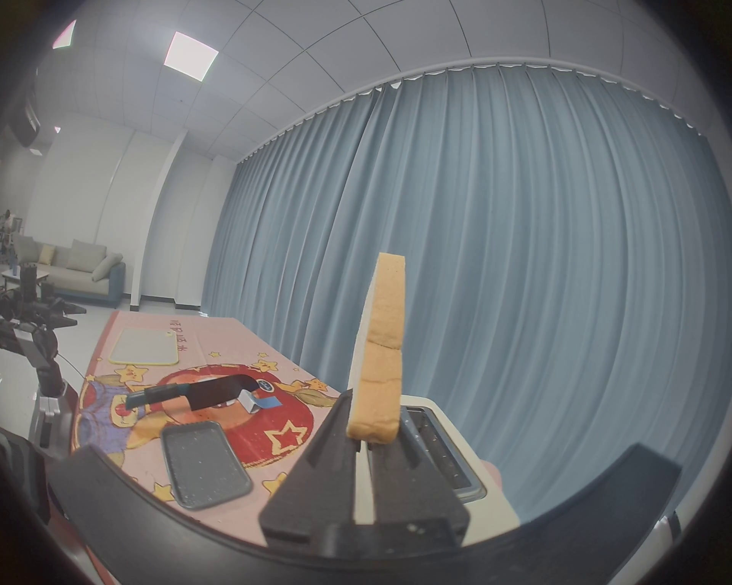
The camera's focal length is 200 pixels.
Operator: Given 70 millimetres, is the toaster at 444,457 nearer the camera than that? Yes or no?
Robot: No.
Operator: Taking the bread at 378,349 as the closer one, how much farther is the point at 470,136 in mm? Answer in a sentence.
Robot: The point at 470,136 sits 784 millimetres further back.
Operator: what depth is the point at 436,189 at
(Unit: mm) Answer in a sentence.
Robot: The depth is 915 millimetres.
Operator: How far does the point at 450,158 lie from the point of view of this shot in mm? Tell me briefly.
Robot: Around 915 millimetres.
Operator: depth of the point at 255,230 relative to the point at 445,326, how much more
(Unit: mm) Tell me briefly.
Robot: Around 1138 millimetres, I think.
